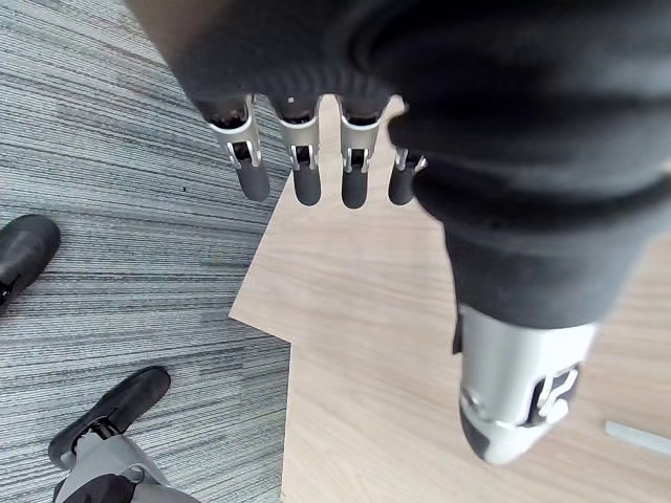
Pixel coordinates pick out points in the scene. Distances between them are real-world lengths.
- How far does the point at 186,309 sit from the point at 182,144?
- Approximately 31.2 centimetres.
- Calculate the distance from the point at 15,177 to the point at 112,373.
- Approximately 33.2 centimetres.
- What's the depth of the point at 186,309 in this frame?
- Approximately 60.6 centimetres.
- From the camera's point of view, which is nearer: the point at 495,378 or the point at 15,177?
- The point at 495,378.
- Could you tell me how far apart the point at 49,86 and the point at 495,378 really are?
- Approximately 68.8 centimetres.
